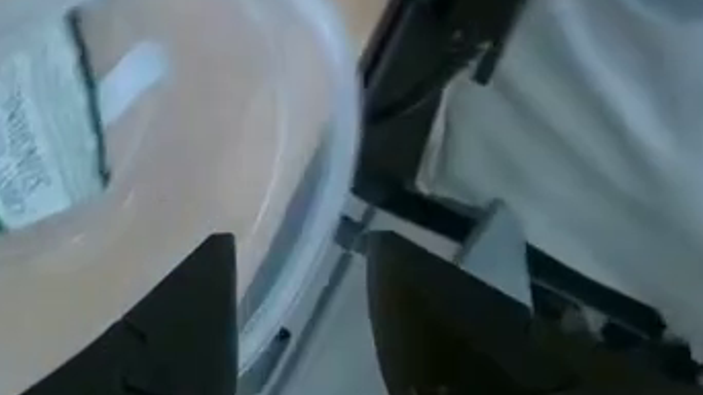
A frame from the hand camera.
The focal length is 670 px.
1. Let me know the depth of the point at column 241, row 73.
I'd estimate 19.0 cm.
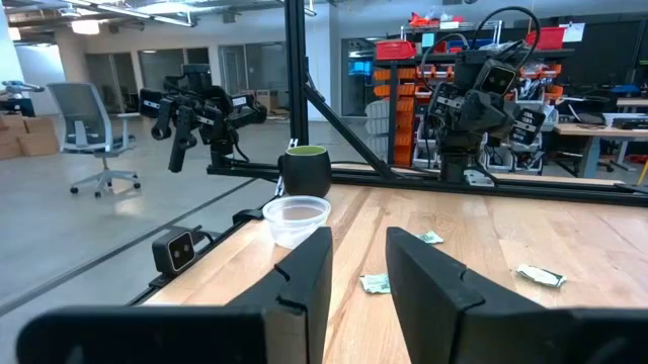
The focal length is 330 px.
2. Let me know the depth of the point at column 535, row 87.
I'd estimate 192.7 cm.
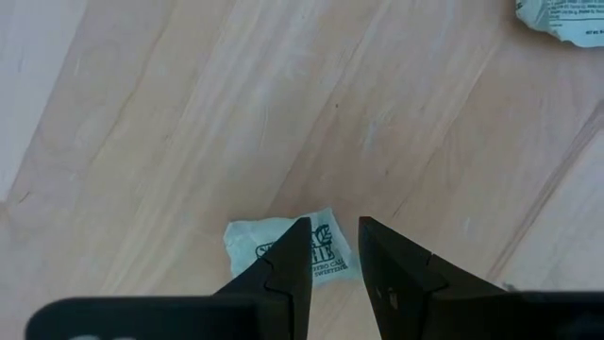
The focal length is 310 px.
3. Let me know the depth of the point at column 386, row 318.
I'd estimate 8.0 cm.
